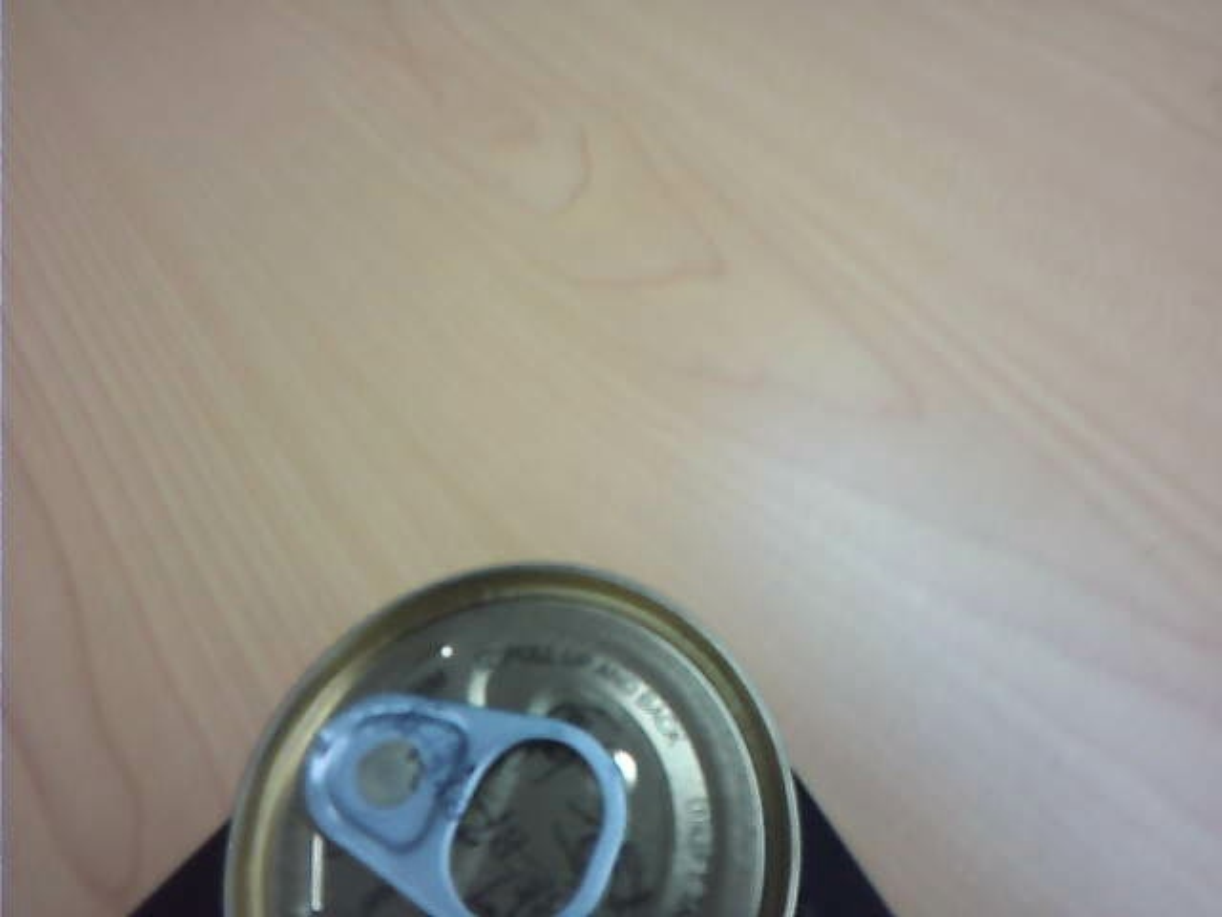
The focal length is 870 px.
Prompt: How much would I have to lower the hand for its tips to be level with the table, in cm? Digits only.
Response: 8.4

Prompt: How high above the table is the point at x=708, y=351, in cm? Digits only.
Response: 0.0

